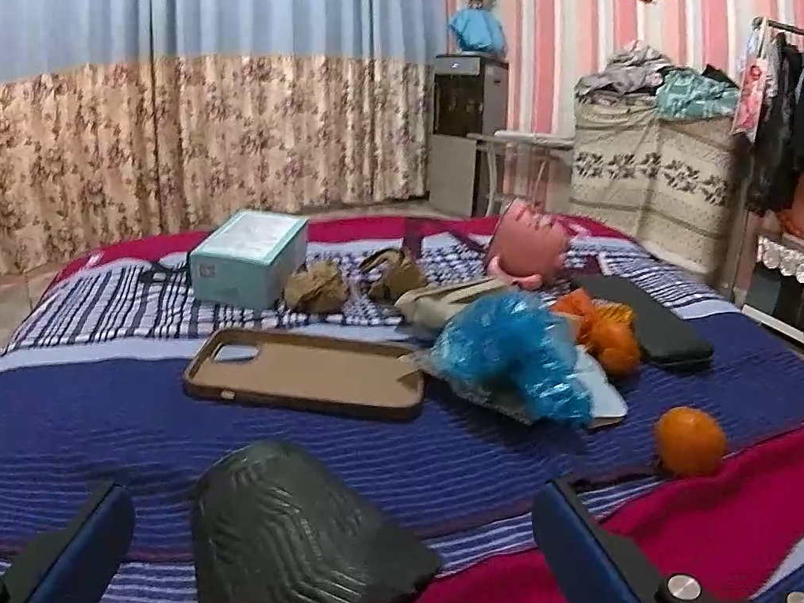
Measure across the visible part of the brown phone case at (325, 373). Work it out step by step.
Real size ≈ 15.7 cm
Endpoints: (193, 359), (423, 385)
Size in the image = √((423 - 193)² + (385 - 359)²) = 231 px
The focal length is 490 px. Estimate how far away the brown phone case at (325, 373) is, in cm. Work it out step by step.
Distance from the camera = focal length × real size / size in the image = 490 × 15.7 / 231 = 33.3 cm
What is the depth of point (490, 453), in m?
0.251
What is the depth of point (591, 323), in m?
0.329
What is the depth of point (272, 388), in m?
0.307
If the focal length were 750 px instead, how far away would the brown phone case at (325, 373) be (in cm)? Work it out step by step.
Distance from the camera = focal length × real size / size in the image = 750 × 15.7 / 231 = 51.0 cm
